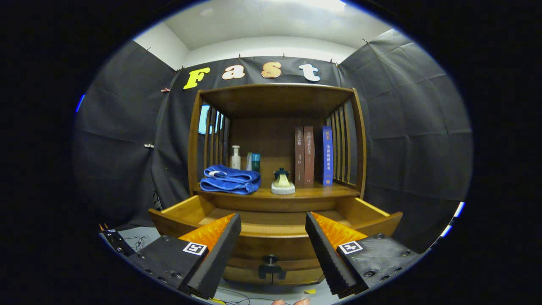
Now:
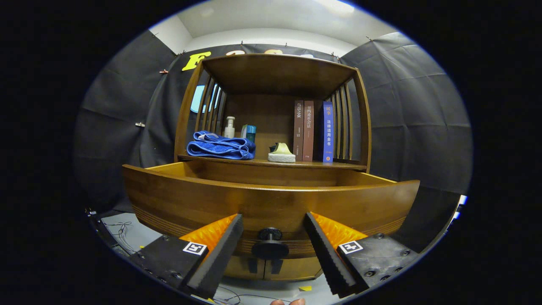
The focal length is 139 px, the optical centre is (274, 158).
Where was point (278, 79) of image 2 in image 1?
[277, 105]
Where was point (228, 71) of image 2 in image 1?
[227, 100]
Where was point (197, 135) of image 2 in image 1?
[207, 172]
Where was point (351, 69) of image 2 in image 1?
[348, 91]
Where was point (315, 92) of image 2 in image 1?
[314, 113]
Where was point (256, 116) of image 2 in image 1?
[260, 141]
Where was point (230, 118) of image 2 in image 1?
[235, 147]
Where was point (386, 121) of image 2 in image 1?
[388, 132]
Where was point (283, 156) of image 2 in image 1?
[283, 189]
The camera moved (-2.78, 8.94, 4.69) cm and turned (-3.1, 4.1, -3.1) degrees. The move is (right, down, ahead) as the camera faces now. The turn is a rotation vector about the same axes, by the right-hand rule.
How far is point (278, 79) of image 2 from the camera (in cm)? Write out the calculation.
Same point in image 1: (277, 105)
Lens distortion: too large to triangulate
Estimated depth ~ 48.4 cm
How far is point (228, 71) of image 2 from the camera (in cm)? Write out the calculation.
Same point in image 1: (227, 100)
Lens distortion: too large to triangulate
Estimated depth ~ 40.7 cm
